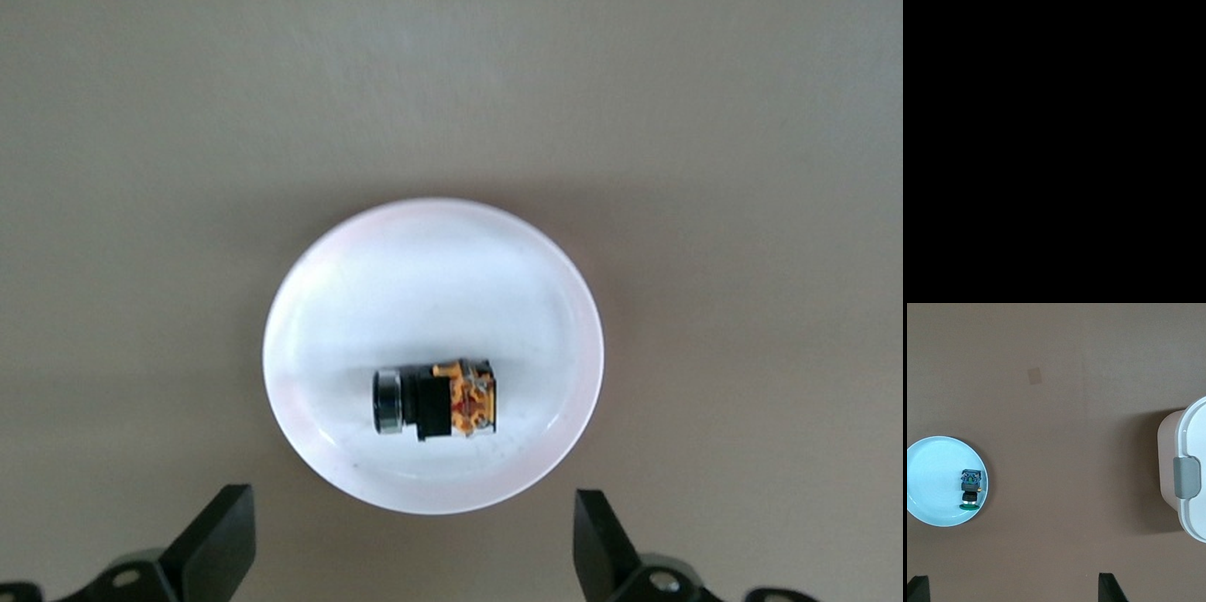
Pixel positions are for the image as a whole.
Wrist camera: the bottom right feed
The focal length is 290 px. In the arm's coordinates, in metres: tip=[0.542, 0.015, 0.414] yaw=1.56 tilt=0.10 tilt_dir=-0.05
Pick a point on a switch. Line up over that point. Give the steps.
Switch: pixel (971, 490)
Spot straight below the gripper: (1029, 463)
Gap right in the image ≈ -0.114 m
Gap up in the image ≈ -0.045 m
Image right, in the arm's axes = (cos(yaw), sin(yaw)) = (cos(1.56), sin(1.56)) = (0.011, 1.000)
Image up, in the arm's axes = (-sin(yaw), cos(yaw)) = (-1.000, 0.011)
Move = gap right × image right + gap up × image up = -0.114 × (0.011, 1.000) + (-0.045) × (-1.000, 0.011) = (0.044, -0.114) m
Goal = tip + move = (0.542, 0.015) + (0.044, -0.114) = (0.586, -0.099) m
Length of the move = √(0.044² + (-0.114)²) = 0.122 m
Lined up before the move (within 0.02 m)? 0.122 ≥ 0.02, so no
